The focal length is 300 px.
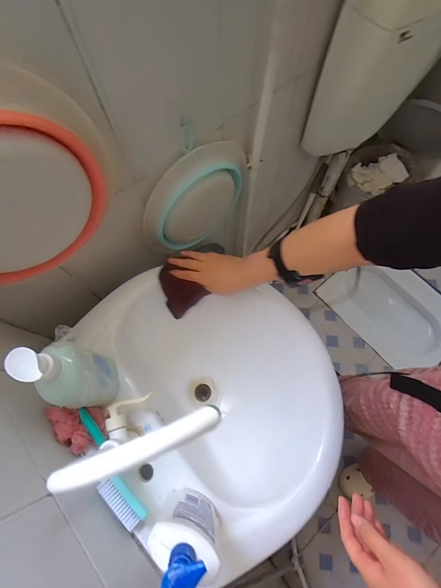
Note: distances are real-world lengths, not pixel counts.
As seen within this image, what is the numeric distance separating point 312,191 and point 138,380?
85.6 centimetres

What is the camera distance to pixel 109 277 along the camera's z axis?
2.237 feet

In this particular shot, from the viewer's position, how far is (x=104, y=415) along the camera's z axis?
1.639 feet

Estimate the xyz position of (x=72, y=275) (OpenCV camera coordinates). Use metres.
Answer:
(-0.300, -0.036, 0.597)

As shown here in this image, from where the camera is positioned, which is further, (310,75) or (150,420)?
(310,75)

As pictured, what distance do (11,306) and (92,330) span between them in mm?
144

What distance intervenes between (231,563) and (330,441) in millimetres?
246

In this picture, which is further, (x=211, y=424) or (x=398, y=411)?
(x=398, y=411)

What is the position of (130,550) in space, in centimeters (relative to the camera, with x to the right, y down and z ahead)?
(-12.5, 35.8, 41.2)

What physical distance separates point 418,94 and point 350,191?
1.024ft

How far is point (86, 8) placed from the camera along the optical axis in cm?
46.5

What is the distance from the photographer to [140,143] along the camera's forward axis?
668 mm

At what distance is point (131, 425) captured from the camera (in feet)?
1.669

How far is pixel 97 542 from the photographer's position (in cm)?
36.5

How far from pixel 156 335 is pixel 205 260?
0.201 meters

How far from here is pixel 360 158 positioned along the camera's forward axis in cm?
105.6

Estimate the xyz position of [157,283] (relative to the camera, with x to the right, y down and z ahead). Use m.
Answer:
(-0.135, -0.022, 0.631)

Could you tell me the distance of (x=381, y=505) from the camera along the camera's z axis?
1035mm

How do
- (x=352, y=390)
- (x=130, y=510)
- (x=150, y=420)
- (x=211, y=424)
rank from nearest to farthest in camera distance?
(x=211, y=424)
(x=130, y=510)
(x=150, y=420)
(x=352, y=390)

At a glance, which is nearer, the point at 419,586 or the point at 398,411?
the point at 419,586

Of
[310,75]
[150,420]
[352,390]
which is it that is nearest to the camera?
[150,420]

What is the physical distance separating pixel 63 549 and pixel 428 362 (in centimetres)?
125.9

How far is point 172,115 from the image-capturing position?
1.994ft
